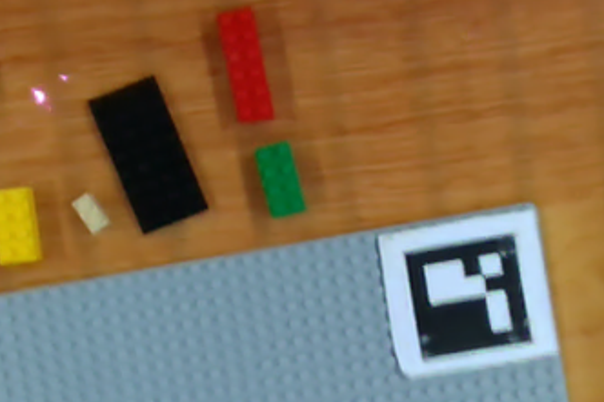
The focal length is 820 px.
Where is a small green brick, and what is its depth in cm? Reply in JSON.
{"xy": [275, 155], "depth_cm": 36.1}
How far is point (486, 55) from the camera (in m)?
0.365
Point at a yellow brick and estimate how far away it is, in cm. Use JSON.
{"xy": [13, 201], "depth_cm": 36.1}
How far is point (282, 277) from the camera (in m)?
0.371
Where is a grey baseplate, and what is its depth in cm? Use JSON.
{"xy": [70, 391], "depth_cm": 37.5}
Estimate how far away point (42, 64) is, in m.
0.368
